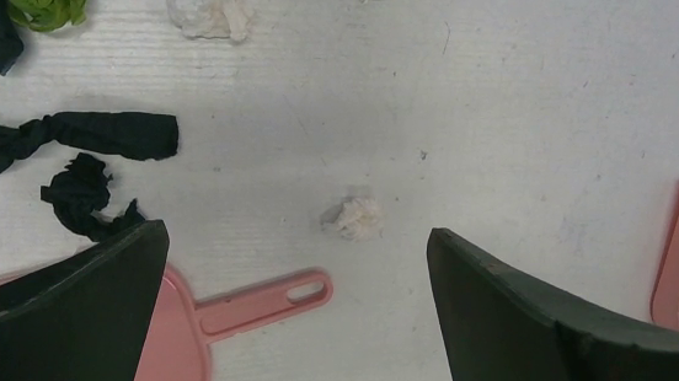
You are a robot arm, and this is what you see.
In a list sorted by decreasing x-coordinate, would an object exactly at the image centre come after or before the pink dustpan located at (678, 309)?
after
Project the centers of the dustpan handle and the pink dustpan onto the image's horizontal axis. Which end of the resulting interval, left or right, comes from the dustpan handle?
left
